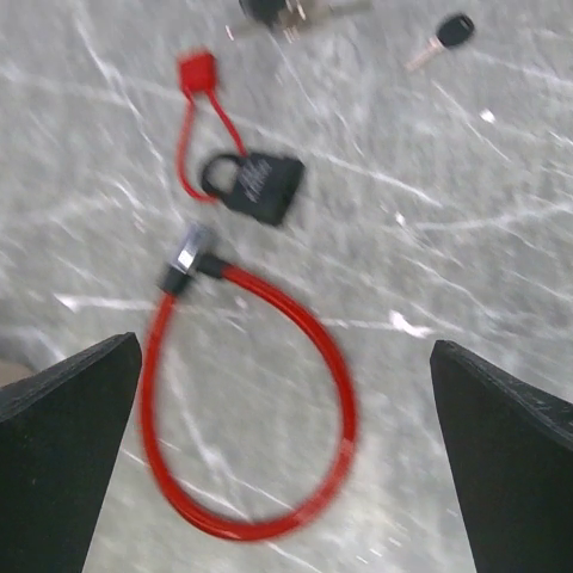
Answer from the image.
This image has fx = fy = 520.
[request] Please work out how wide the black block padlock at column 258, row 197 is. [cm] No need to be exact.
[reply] approximately 5 cm
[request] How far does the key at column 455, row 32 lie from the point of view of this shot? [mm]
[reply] approximately 422 mm
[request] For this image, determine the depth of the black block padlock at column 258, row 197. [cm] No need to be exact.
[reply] approximately 41 cm
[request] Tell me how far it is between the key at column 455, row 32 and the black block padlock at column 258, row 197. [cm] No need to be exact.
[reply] approximately 21 cm
